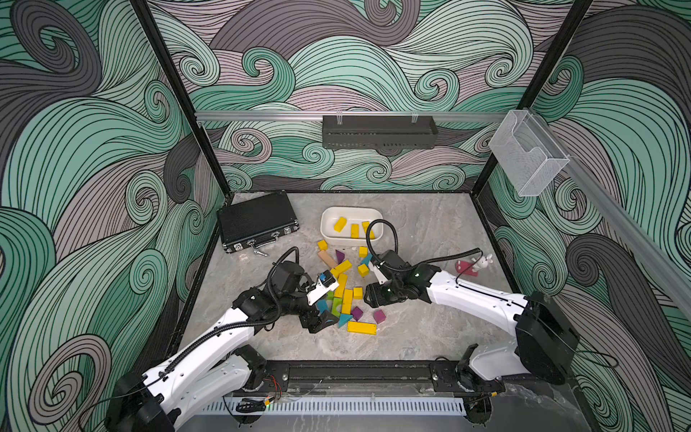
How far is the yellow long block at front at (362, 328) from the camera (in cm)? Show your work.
Physical size ≈ 9.5 cm
Opposite edges: (347, 326), (377, 329)
Size in pixels = sqrt((377 - 347)^2 + (329 - 326)^2) = 30 px
Focal length ≈ 260 px
Distance from the camera = focal length * physical size / size in pixels = 260 * 9.5 / 30 = 82.3 cm
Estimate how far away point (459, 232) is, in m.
1.089
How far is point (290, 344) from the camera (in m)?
0.809
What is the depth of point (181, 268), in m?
0.933
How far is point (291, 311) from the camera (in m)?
0.640
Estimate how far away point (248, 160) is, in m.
1.152
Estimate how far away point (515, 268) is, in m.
1.007
